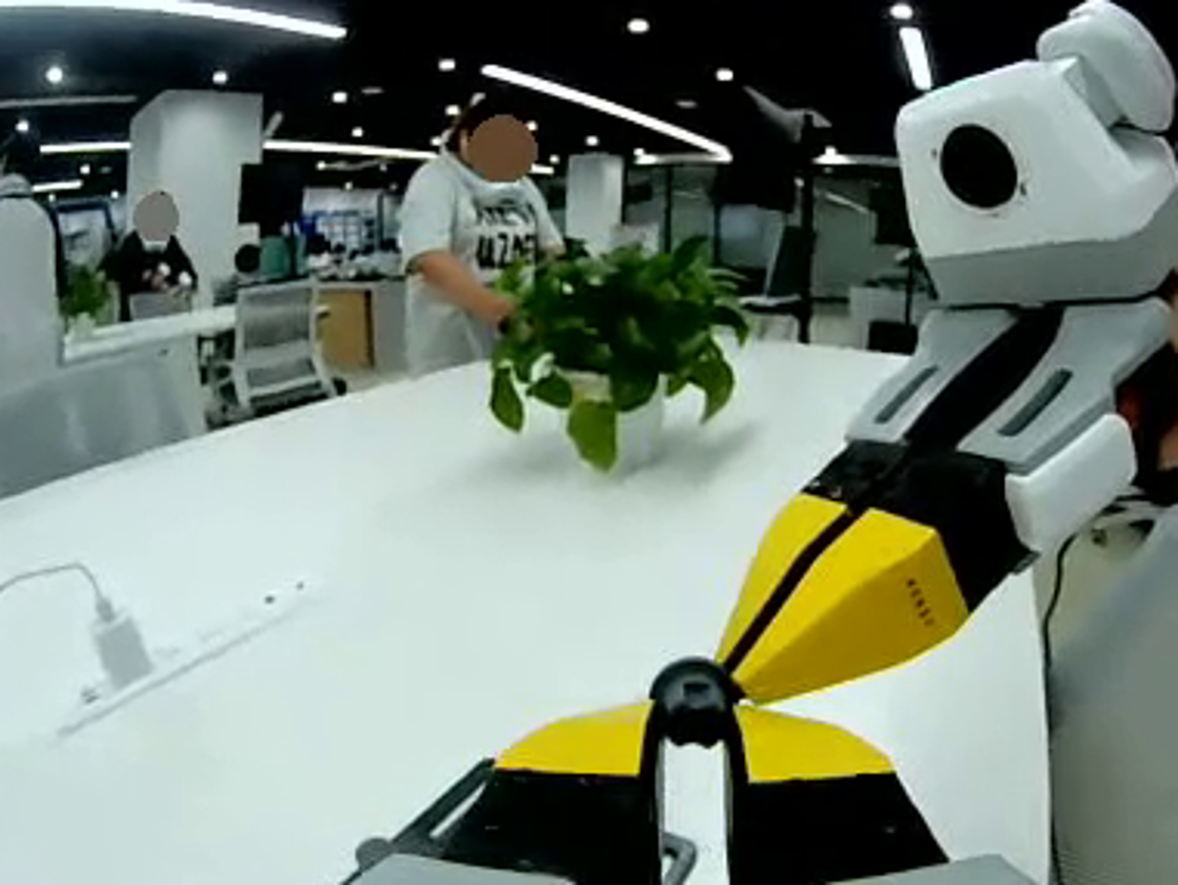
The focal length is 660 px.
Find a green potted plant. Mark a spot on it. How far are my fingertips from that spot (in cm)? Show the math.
Where the fingertips would meet: pixel (703, 737), depth ≈ 11.6 cm
Green potted plant: pixel (607, 335), depth ≈ 77.1 cm
Ahead = object depth − fingertip depth = 77.1 − 11.6 = 65.5 cm
Right of the fingertips ≈ -9.6 cm
Down from the fingertips ≈ -17.2 cm
Total distance = √(ahead² + right² + down²) = √(65.5² + (-9.6)² + (-17.2)²) = 68.4 cm
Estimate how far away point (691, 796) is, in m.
0.327
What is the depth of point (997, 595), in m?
0.550
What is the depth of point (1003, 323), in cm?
16.7
